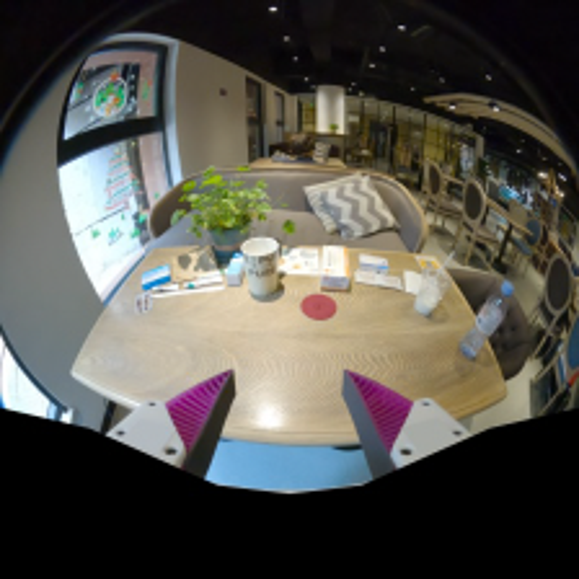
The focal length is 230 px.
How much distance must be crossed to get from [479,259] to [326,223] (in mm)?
2422

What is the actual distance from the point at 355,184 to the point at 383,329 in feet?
3.836

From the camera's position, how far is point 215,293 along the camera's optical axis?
23.64 inches

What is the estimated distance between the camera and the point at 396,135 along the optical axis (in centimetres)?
454.7

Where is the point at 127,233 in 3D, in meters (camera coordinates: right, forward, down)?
(-1.156, 1.256, -0.386)

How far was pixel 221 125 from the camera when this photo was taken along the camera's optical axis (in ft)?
6.893

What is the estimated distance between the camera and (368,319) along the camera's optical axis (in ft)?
1.730

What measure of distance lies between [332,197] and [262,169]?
1.925ft

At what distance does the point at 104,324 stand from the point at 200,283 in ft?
1.126

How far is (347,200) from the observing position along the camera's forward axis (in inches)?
51.49

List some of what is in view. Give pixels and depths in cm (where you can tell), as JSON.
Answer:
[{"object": "light-coloured cup", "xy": [262, 262], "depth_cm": 51.8}, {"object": "clear glass", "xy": [427, 290]}, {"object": "cushioned sofa", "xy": [288, 192], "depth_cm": 153.4}, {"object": "leafy green plant", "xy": [228, 210], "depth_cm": 60.2}, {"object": "red round coaster", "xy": [319, 306], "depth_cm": 56.4}, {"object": "wooden desk", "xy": [259, 350], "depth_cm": 46.1}]

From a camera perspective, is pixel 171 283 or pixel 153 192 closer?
pixel 171 283

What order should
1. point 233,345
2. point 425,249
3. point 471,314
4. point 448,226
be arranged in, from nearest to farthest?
point 233,345 < point 471,314 < point 425,249 < point 448,226

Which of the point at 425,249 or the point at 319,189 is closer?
the point at 319,189

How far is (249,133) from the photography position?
3.351 metres

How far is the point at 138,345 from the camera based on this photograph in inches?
17.71

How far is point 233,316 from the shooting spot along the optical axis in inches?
21.04

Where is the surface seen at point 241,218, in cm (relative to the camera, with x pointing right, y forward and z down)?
(-15.1, 66.0, -21.4)
